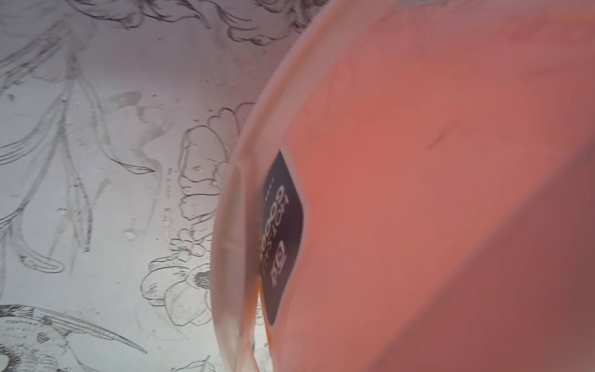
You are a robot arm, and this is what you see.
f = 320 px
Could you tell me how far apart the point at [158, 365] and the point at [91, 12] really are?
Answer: 240mm.
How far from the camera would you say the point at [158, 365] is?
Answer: 248mm.
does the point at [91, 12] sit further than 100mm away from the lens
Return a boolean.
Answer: True
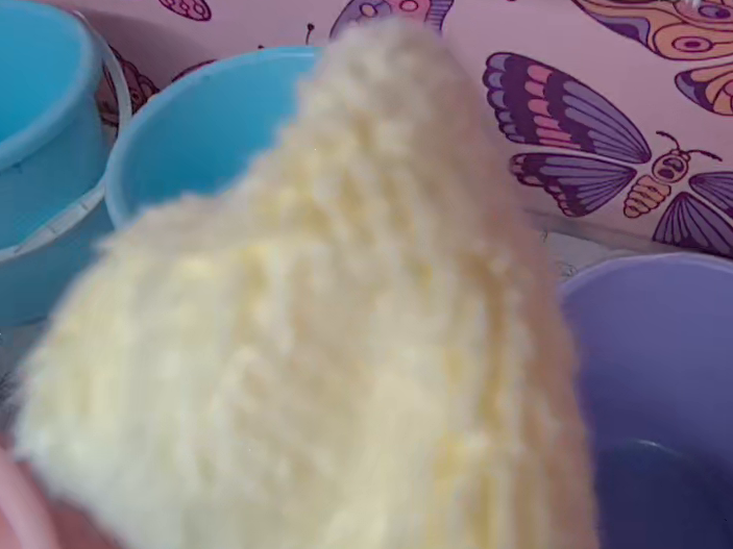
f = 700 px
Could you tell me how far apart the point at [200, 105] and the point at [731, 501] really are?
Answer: 465mm.
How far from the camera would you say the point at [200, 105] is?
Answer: 541mm.
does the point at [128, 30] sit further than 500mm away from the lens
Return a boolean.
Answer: True
